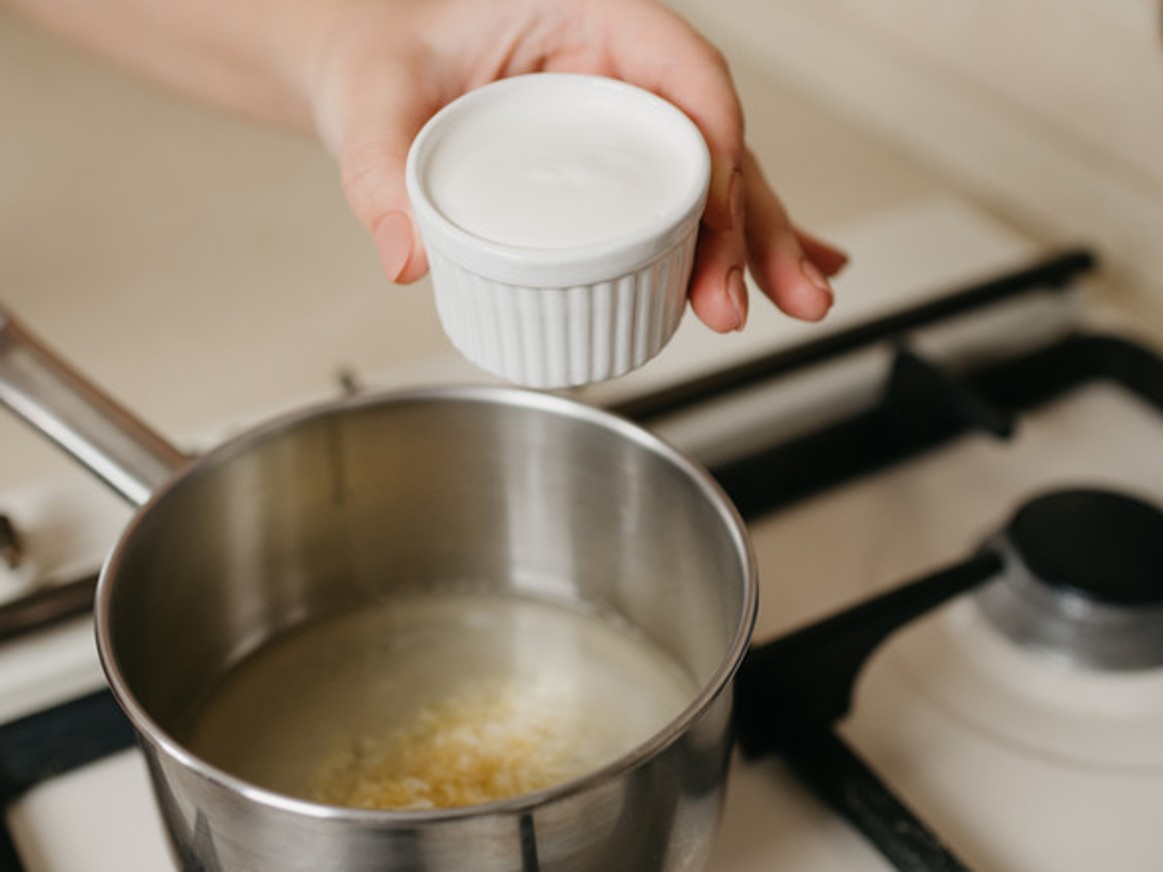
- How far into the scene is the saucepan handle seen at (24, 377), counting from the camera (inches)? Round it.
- Roughly 24 in from the viewpoint.
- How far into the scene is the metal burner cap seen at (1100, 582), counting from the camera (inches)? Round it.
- Roughly 25 in from the viewpoint.
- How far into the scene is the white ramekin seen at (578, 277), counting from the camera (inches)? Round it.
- Roughly 20 in from the viewpoint.
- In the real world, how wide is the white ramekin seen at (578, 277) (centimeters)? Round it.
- I'd say 8 cm.
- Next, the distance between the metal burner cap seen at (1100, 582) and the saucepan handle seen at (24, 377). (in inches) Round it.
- I'd say 13 in.
